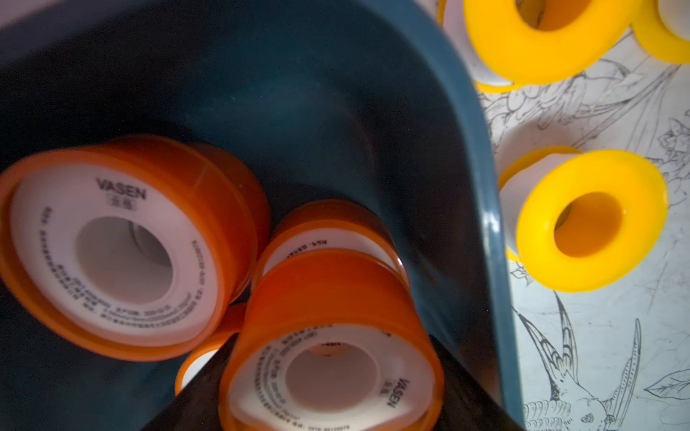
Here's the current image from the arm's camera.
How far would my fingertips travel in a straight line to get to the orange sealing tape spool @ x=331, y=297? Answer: Measured at the fingertips, my distance to the orange sealing tape spool @ x=331, y=297 is 1.8 in.
